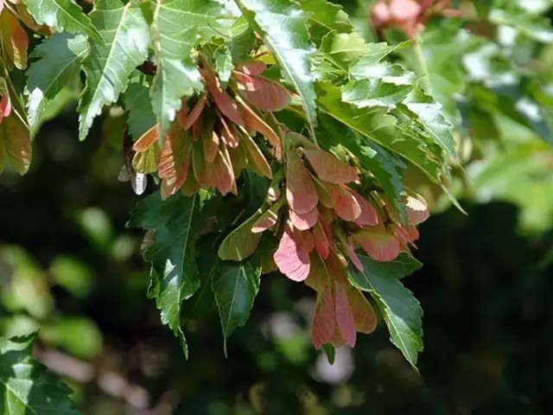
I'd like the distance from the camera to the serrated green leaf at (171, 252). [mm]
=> 546 mm
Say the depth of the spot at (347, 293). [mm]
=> 532 mm
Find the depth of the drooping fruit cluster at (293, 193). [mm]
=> 508 mm
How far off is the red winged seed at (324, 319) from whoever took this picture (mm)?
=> 528 mm
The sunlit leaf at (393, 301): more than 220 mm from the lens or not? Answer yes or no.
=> yes
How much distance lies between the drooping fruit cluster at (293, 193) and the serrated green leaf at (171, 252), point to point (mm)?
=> 61 mm
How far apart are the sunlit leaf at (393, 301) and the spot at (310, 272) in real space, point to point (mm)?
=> 32 mm
